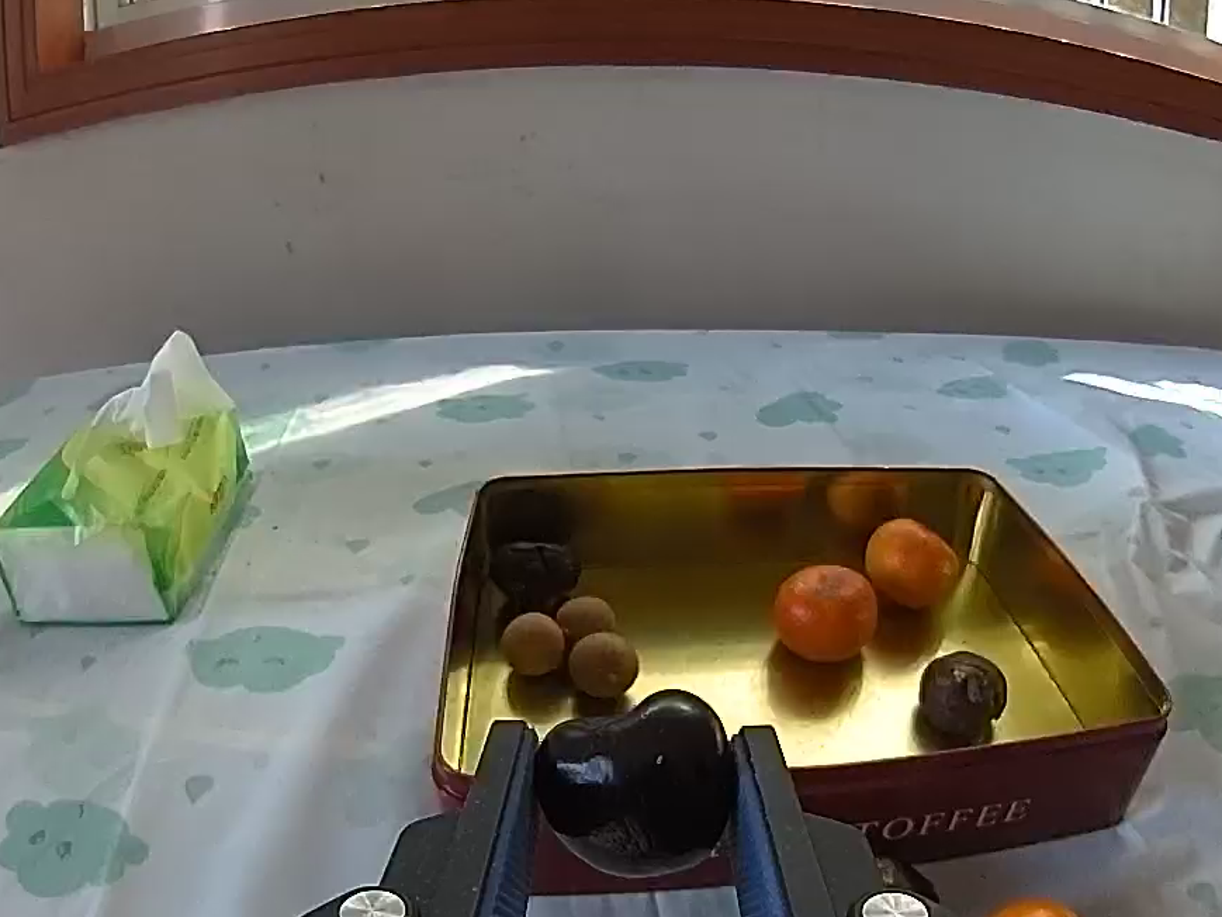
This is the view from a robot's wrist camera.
Operator: What's the minimum gripper opening that fits around the glossy dark fruit @ (636, 791)? In mm, please. Reply in plain English.
Robot: For the glossy dark fruit @ (636, 791), the width is 26 mm.
